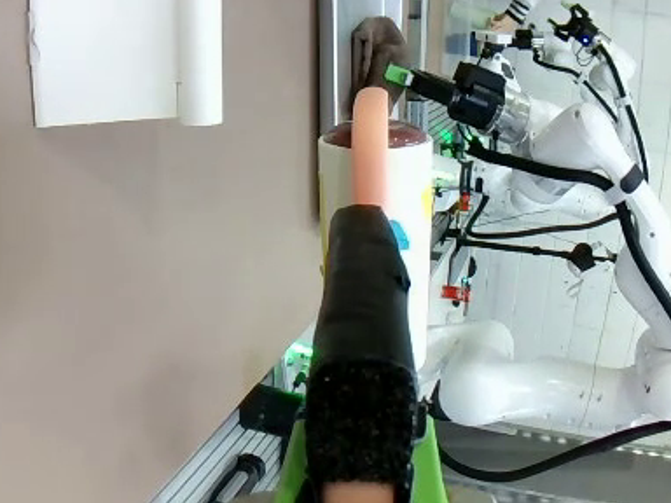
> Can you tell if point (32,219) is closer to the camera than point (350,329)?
no
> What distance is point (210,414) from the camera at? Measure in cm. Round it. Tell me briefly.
The range from the camera to point (210,414) is 60 cm.
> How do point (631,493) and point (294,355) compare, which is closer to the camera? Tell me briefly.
Of point (631,493) and point (294,355), nearest the camera position is point (294,355).
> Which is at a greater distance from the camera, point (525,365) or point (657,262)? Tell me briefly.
Of point (525,365) and point (657,262), the camera is farther from point (525,365).
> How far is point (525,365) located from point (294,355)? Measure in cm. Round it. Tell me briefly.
The Euclidean distance from point (525,365) to point (294,355) measures 40 cm.
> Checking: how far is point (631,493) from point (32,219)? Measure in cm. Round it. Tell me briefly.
As the crow flies, point (631,493) to point (32,219) is 419 cm.
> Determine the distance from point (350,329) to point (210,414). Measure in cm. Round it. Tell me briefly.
From point (350,329) to point (210,414) it is 53 cm.
